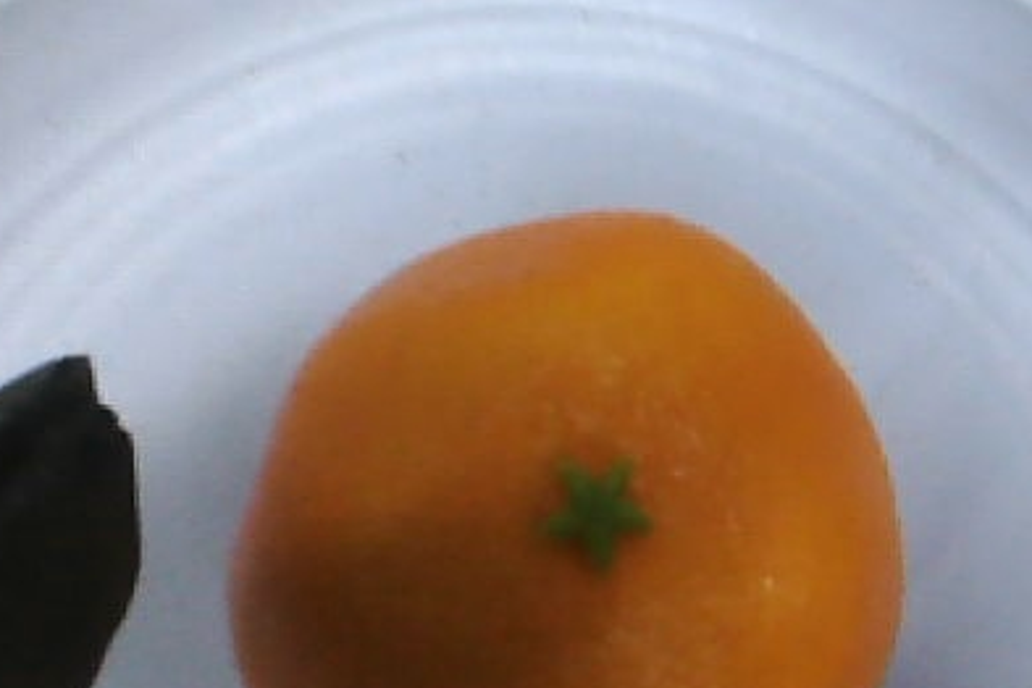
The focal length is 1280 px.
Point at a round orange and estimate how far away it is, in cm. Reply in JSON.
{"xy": [565, 579], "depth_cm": 11.9}
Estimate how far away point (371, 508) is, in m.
0.12
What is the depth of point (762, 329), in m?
0.14
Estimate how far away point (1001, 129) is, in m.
0.19
